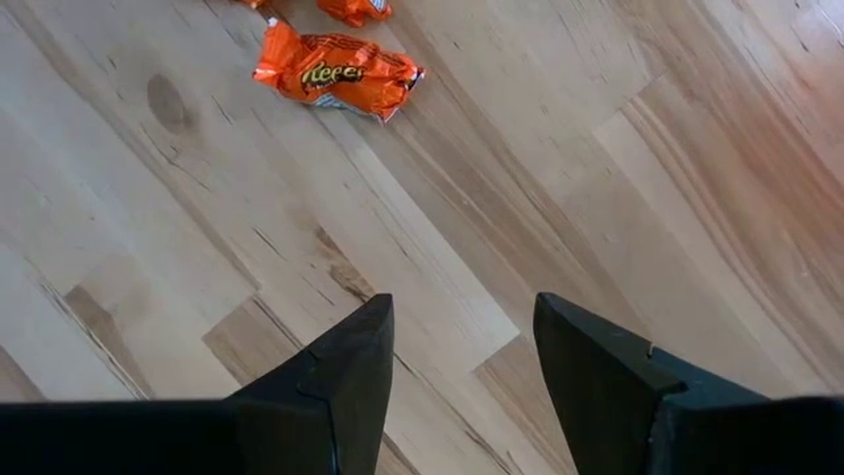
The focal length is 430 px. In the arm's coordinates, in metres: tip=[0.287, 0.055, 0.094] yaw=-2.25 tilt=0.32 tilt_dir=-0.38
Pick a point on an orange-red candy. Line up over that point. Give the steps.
Orange-red candy: pixel (330, 70)
Going straight down, the gripper lands at: (472, 262)
Error right in the image ≈ -0.065 m
Error up in the image ≈ 0.088 m
Image right, in the arm's axes = (cos(yaw), sin(yaw)) = (cos(-2.25), sin(-2.25)) = (-0.628, -0.778)
Image up, in the arm's axes = (-sin(yaw), cos(yaw)) = (0.778, -0.628)
Move = error right * image right + error up * image up = -0.065 * (-0.628, -0.778) + 0.088 * (0.778, -0.628) = (0.109, -0.005) m
Goal = tip + move = (0.287, 0.055) + (0.109, -0.005) = (0.396, 0.050) m
Distance to move = sqrt(0.109^2 + (-0.005)^2) = 0.109 m
Lined up before moving (within 0.02 m)? 0.109 >= 0.02, so no
